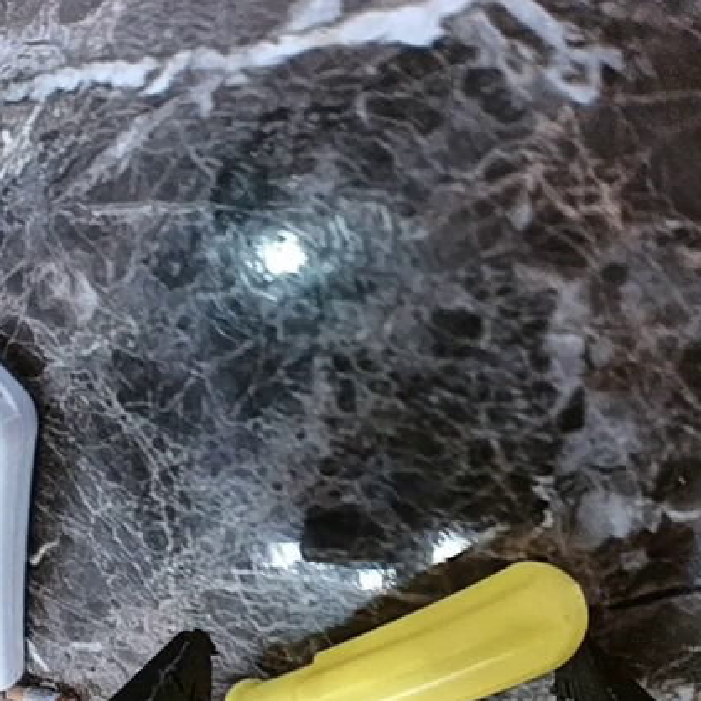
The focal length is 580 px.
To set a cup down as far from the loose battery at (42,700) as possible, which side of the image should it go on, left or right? Right
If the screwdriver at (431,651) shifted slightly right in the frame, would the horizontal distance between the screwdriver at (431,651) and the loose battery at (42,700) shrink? No
